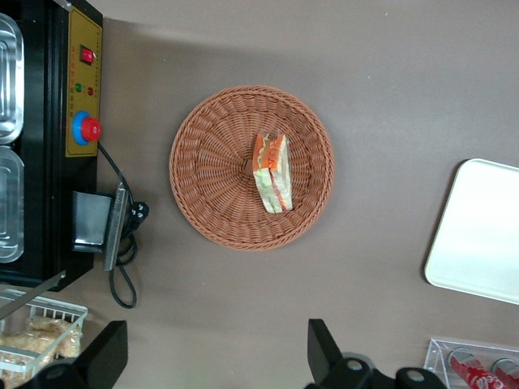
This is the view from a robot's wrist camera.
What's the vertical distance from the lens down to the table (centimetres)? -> 61.2cm.
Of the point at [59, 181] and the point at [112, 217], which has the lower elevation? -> The point at [112, 217].
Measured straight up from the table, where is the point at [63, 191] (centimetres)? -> 11.3cm.
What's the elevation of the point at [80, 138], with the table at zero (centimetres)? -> 8.9cm.
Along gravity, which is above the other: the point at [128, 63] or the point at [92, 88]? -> The point at [92, 88].
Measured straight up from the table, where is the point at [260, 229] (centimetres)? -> 2.9cm.
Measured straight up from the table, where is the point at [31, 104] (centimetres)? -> 14.7cm.
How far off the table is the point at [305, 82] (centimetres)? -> 0.0cm.
